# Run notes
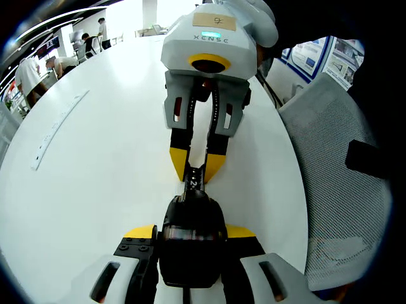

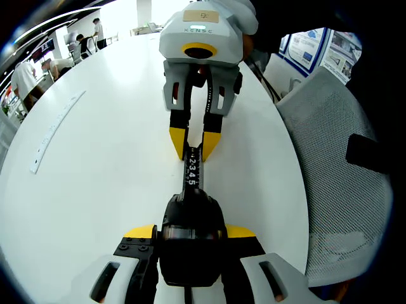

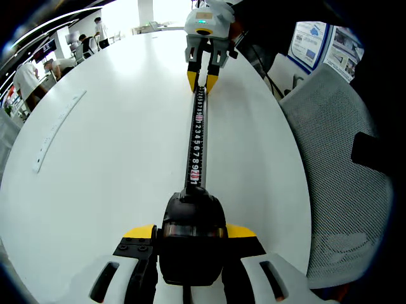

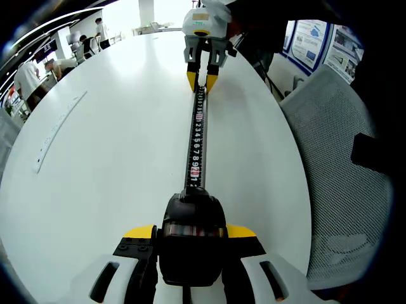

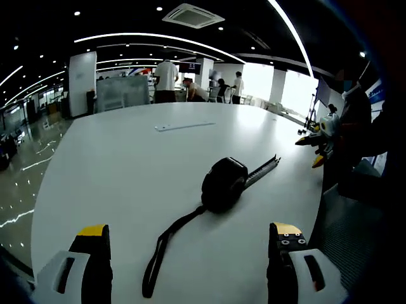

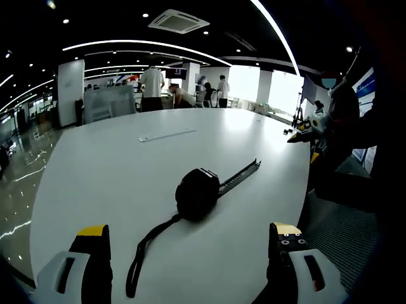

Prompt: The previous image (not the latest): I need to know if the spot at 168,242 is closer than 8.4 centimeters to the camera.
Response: no

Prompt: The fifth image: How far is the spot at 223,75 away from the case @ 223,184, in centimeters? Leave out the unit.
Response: 730.1

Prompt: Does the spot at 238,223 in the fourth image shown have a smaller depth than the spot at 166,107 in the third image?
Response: yes

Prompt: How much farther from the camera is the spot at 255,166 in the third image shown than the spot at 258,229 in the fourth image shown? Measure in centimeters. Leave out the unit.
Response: 4.4

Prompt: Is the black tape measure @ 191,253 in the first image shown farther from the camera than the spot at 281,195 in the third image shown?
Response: no

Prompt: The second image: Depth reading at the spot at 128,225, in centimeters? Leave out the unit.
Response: 14.0

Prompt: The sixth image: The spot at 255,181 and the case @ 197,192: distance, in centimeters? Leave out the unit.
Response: 21.5

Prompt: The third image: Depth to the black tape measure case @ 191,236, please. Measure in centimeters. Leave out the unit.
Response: 6.8

